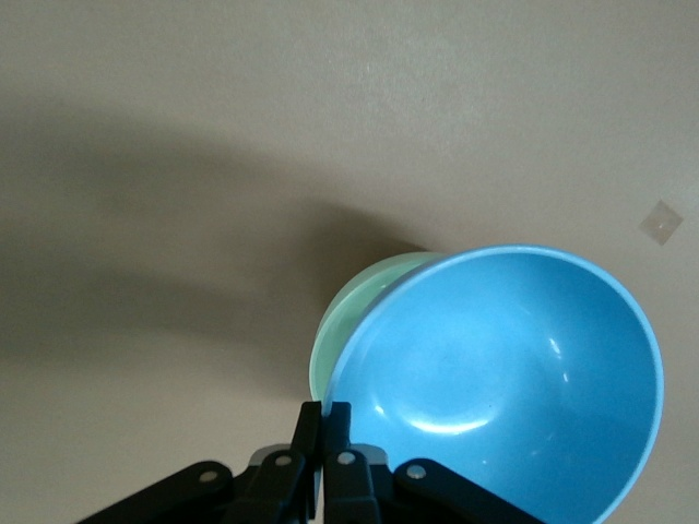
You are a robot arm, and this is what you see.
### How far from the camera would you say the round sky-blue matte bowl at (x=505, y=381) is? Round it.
20 cm

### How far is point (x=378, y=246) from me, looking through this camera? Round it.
27 cm

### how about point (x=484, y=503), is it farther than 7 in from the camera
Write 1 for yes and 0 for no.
0

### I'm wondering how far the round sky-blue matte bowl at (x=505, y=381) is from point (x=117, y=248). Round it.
22 cm

